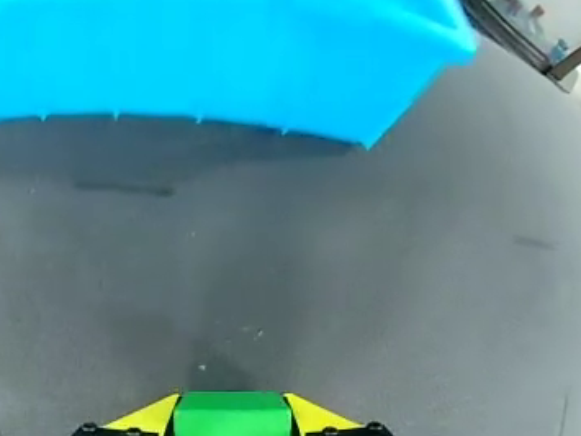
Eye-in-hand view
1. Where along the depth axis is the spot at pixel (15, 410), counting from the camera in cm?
7.7
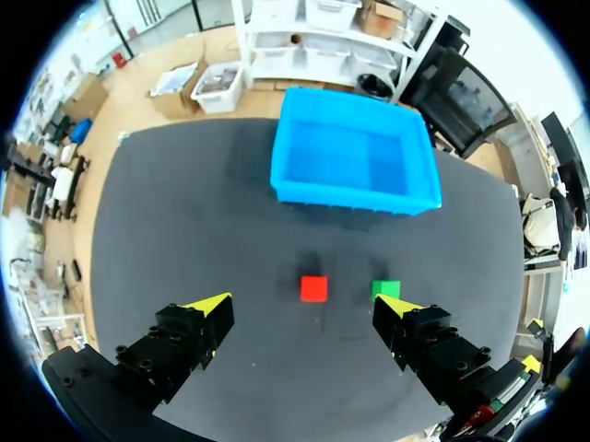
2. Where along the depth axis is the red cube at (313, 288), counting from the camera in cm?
22.8
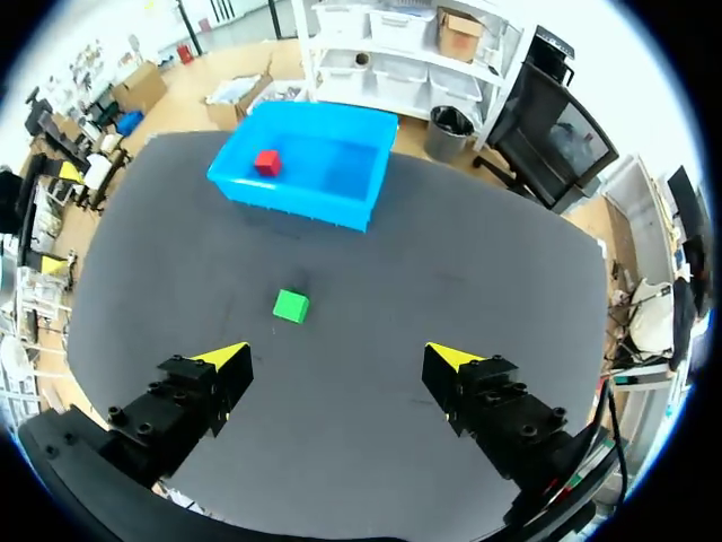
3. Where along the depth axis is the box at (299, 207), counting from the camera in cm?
28.8
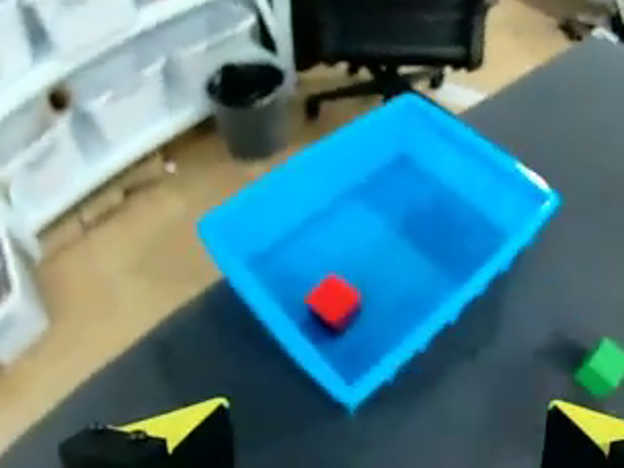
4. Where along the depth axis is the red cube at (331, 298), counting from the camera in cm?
30.7
